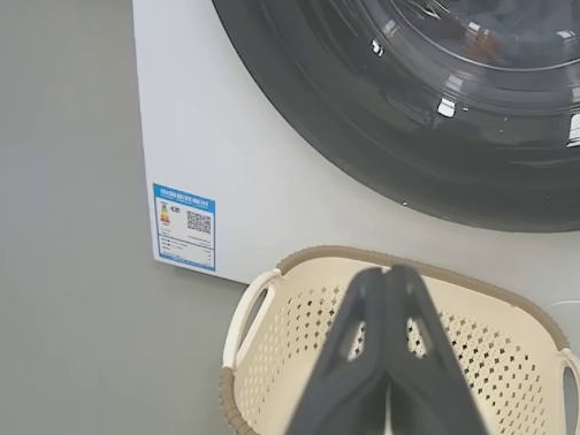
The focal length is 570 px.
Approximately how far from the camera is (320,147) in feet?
1.50

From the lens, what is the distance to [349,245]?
0.56m

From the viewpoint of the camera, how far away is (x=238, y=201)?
1.861ft

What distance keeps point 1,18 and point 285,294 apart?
0.76 metres

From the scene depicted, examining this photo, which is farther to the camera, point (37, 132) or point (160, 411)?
point (37, 132)

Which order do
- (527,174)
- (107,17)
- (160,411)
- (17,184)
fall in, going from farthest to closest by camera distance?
(107,17)
(17,184)
(160,411)
(527,174)

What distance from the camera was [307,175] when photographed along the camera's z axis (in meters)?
0.52

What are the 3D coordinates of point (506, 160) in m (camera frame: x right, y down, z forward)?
(0.167, -0.042, 0.412)

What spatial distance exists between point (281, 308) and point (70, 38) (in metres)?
0.67

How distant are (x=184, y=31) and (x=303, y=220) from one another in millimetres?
203

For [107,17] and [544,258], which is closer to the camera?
[544,258]

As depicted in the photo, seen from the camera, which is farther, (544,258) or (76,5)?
(76,5)

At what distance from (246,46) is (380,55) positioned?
0.10 meters

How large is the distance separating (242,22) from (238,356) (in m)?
0.25

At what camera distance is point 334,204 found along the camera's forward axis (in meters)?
0.53

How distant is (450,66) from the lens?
1.416 feet

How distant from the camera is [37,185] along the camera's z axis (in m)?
0.76

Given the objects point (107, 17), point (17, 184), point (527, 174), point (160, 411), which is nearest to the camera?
point (527, 174)

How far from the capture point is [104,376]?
57.6 centimetres

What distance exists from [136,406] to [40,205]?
30.6cm

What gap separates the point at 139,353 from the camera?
1.959 feet

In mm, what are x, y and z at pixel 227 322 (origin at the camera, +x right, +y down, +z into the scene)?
(-63, 113, 628)

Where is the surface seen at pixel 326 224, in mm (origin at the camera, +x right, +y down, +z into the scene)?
(37, 9, 552)
